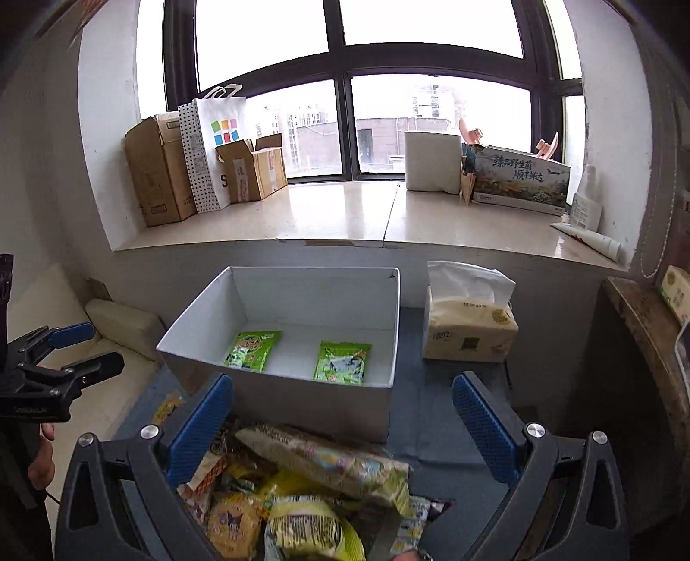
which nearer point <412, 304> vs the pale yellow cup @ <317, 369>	Not in this picture.
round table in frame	No.
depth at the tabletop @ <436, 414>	30 cm.
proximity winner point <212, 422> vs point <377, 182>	Point <212, 422>.
